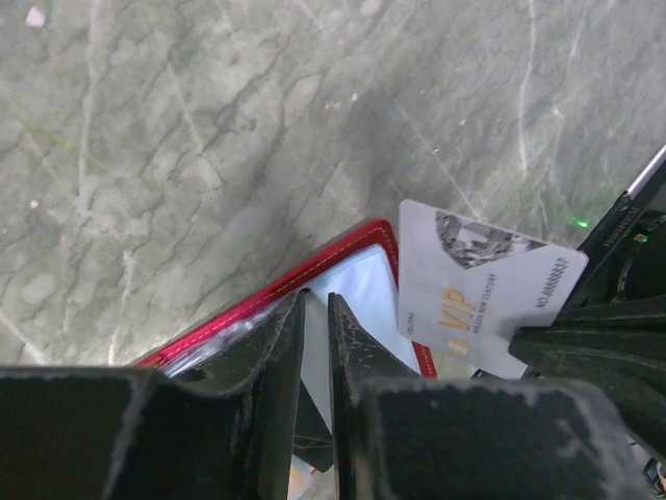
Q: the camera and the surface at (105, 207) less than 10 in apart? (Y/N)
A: Y
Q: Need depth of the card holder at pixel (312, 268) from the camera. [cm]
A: 16.3 cm
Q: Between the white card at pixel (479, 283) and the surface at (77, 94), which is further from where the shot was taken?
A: the white card at pixel (479, 283)
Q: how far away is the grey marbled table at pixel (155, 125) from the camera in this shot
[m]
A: 0.122 m
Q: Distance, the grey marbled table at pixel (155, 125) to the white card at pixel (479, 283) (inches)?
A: 4.6 in
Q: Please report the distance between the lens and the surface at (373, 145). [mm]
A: 160 mm
